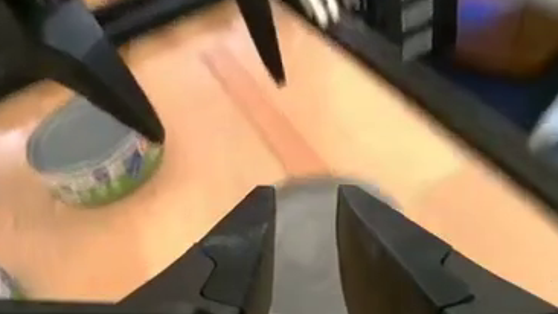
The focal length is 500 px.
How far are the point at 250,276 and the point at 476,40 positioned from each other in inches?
25.31

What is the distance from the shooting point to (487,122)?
289 mm

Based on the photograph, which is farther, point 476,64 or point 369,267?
point 476,64

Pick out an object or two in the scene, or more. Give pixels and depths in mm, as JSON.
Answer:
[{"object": "tin", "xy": [302, 285], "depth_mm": 236}]

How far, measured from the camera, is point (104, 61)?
7.56 inches

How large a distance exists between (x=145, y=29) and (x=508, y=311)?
0.444 metres

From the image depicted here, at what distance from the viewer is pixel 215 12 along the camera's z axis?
458 mm

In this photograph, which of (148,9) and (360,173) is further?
(148,9)

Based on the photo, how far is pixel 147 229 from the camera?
28.9 centimetres

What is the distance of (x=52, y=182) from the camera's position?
29.8 centimetres

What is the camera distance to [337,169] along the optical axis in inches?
11.41

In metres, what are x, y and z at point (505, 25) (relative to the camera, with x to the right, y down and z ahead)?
(0.291, -0.170, 0.633)

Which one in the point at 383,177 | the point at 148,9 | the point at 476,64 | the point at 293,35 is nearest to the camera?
the point at 383,177

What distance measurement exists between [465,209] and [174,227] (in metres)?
0.158

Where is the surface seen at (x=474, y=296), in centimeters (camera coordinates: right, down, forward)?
(2.4, 1.7, 6.3)

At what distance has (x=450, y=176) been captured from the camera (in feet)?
0.883

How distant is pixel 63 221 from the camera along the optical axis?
1.007ft

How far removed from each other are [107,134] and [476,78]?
0.456 metres
